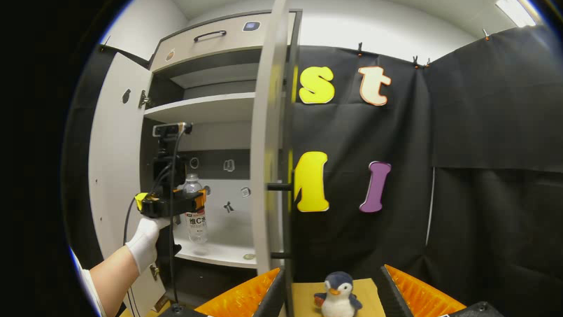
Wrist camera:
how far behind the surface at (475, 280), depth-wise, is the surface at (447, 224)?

12.6 inches

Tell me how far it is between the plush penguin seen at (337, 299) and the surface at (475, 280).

30.5 inches

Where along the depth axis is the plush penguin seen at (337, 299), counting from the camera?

21.1 inches

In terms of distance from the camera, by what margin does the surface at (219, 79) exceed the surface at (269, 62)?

21.0 inches

